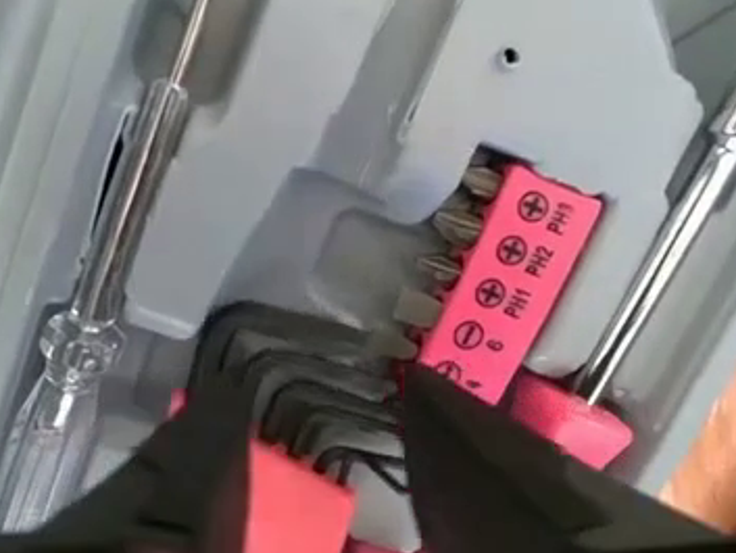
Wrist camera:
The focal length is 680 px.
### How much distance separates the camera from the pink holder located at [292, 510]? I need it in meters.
Somewhere near 0.101 m.

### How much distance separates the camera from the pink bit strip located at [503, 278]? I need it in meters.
Somewhere near 0.103 m.

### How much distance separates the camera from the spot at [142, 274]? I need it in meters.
Somewhere near 0.097 m.

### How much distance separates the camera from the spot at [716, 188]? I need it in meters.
Somewhere near 0.107 m.

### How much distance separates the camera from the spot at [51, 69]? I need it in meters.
Somewhere near 0.087 m.

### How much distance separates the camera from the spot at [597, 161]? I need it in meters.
Somewhere near 0.103 m.

